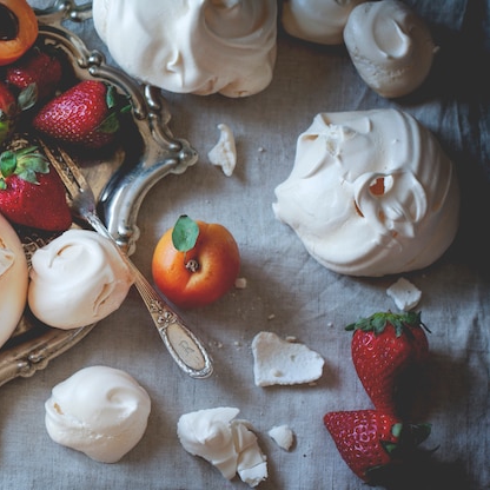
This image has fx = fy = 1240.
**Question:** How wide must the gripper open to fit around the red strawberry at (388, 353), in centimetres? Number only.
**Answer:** 3.7

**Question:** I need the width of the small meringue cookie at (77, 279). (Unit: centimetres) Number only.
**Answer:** 5.3

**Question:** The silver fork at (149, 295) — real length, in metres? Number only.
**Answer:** 0.150

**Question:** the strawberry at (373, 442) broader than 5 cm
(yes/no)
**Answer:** No.

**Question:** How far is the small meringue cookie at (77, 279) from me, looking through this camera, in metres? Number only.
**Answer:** 0.624

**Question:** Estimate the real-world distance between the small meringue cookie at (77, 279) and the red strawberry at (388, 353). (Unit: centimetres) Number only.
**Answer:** 16.3

